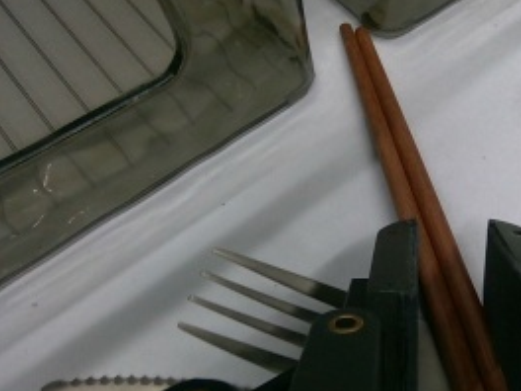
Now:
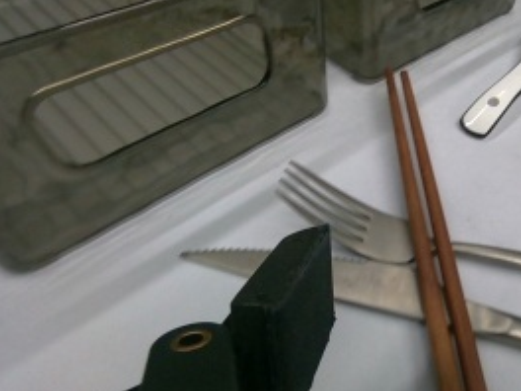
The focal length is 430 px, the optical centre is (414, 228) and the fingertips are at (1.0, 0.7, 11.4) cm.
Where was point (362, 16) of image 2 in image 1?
out of view
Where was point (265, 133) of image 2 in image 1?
[203, 142]
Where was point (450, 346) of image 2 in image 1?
out of view
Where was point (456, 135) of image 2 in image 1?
out of view
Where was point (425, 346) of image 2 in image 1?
out of view
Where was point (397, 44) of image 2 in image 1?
out of view
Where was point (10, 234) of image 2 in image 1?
out of view
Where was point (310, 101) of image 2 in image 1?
[287, 76]
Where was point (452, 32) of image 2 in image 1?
out of view
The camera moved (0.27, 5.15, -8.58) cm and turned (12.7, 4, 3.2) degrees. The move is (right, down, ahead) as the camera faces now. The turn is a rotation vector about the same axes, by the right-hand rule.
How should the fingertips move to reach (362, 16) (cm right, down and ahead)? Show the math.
Match in image 1: out of view, so can't triangulate
Depth by eye ~ 21.2 cm
Right of the camera = (x - centre x) * depth / focal length = (362 - 414) * 21.2 / 430 = -2.6 cm
Down from the camera = (y - centre y) * depth / focal length = (16 - 228) * 21.2 / 430 = -10.5 cm
Offset = (right, down, depth) - fingertips = (-2.6, -10.5, 21.2) - (1.0, 0.7, 11.4) = (-3.6, -11.2, 9.8) cm
Between the fingers? no
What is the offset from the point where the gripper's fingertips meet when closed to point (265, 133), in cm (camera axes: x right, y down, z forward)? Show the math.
Match in image 1: (203, 142)
Lens distortion: small
With the camera's turn undone = (203, 142) rotated by (-12.7, -4, -3.2) degrees = (166, 250)
Disparity in y = 250 - 133 = 117 px
Pixels from centre = 250 - 228 = 22 px
Depth = (focal length * move down - pixels from centre * move ahead) / disparity = (430 * 5.15 - 22 * (-8.58)) / 117 = (2214.5 - (-188.76)) / 117 = 2403.26 / 117 = 20.5 cm
Right of the camera = (x - centre x) * depth / focal length = (265 - 414) * 20.5 / 430 = -7.1 cm
Down from the camera = (y - centre y) * depth / focal length = (133 - 228) * 20.5 / 430 = -4.5 cm
Offset = (right, down, depth) - fingertips = (-7.1, -4.5, 20.5) - (1.0, 0.7, 11.4) = (-8.1, -5.2, 9.1) cm
Between the fingers? no
